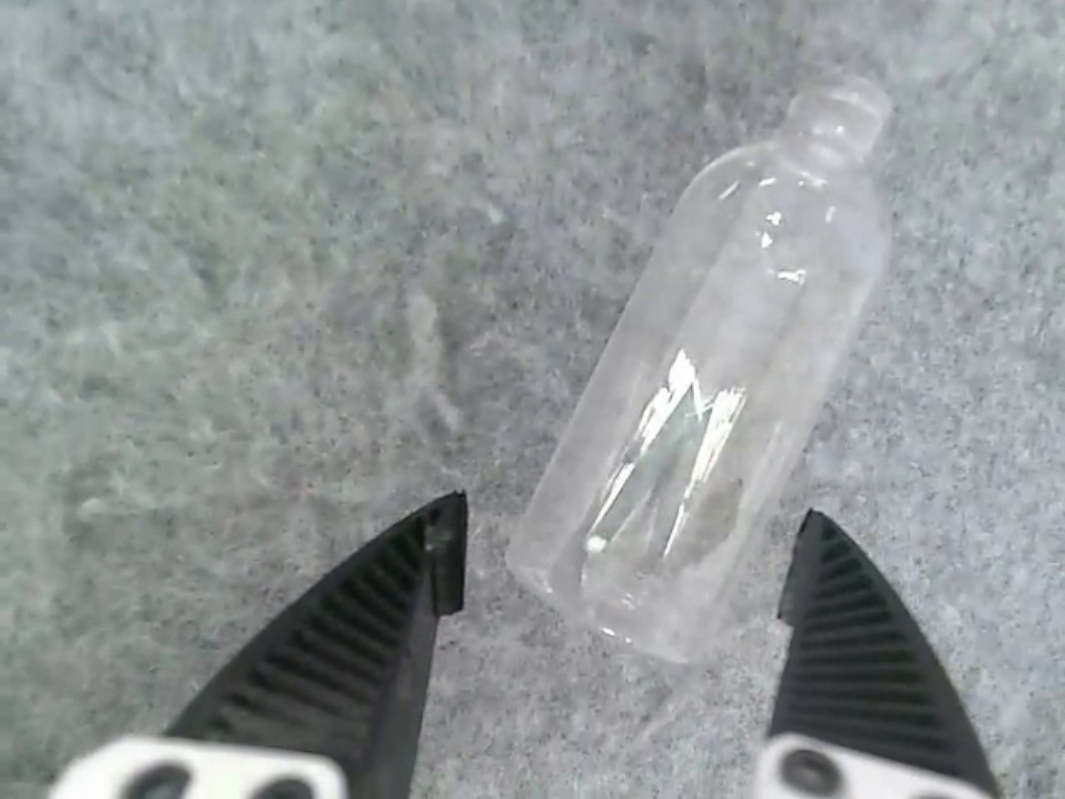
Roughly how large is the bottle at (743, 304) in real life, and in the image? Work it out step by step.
Actual size ≈ 13.8 cm
Endpoints: (598, 626), (845, 79)
Size in the image = sqrt((845 - 598)^2 + (626 - 79)^2) = 600 px
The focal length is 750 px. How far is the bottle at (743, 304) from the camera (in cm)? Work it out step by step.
Depth = focal length * actual size / size in the image = 750 * 13.8 / 600 = 17.2 cm
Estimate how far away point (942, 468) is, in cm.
19.9
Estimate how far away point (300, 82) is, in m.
0.138
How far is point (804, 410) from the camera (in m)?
0.182
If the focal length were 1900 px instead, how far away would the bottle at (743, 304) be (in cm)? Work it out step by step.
Depth = focal length * actual size / size in the image = 1900 * 13.8 / 600 = 43.7 cm
